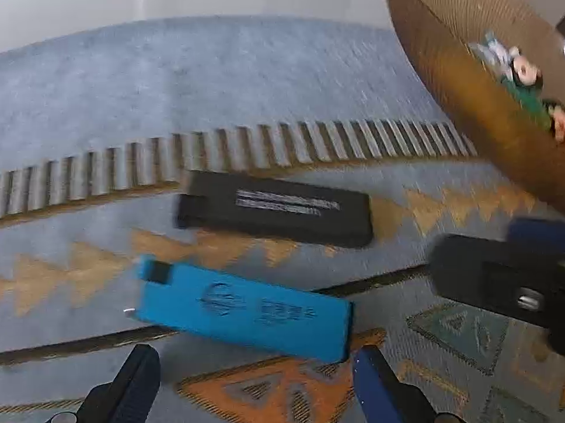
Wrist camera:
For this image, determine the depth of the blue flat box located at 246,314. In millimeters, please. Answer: 123 mm
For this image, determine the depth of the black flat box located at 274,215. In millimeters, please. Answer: 139 mm
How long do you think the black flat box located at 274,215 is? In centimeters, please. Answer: 8.0 cm
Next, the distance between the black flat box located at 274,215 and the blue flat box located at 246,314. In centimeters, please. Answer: 4.1 cm
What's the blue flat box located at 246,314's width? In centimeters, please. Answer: 2.3 cm
